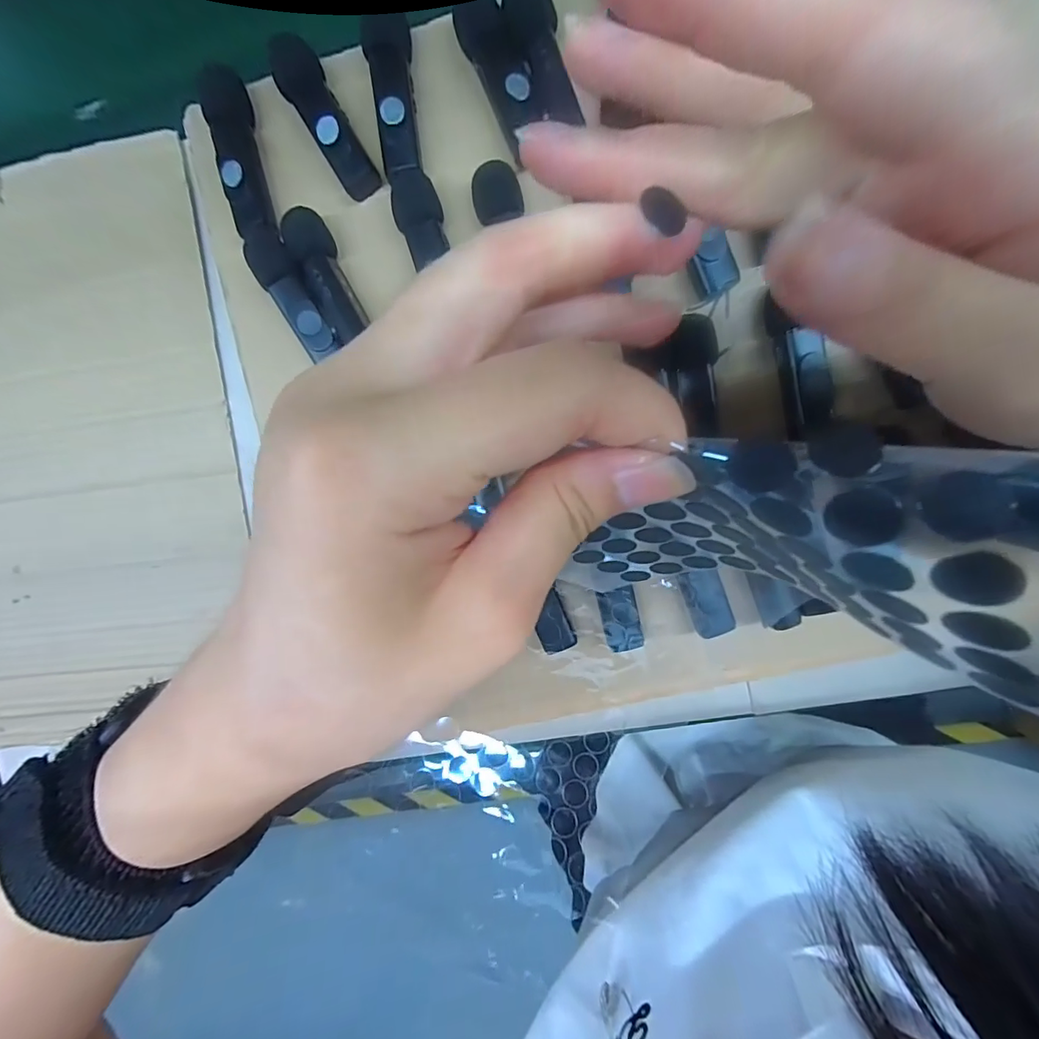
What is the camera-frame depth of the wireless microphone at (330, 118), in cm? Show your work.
Edge pixels: (277, 34), (365, 200)
Real size across the line of sight ~ 7.7 cm
Apparent size = sqrt((365 - 277)**2 + (200 - 34)**2) = 188 px
Focal length ~ 490 px
Depth = focal length * real size / apparent size = 490 * 7.7 / 188 = 20.1 cm
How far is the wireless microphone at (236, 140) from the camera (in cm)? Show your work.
Edge pixels: (219, 64), (265, 229)
Real size across the line of sight ~ 7.2 cm
Apparent size = sqrt((265 - 219)**2 + (229 - 64)**2) = 171 px
Depth = focal length * real size / apparent size = 490 * 7.2 / 171 = 20.6 cm
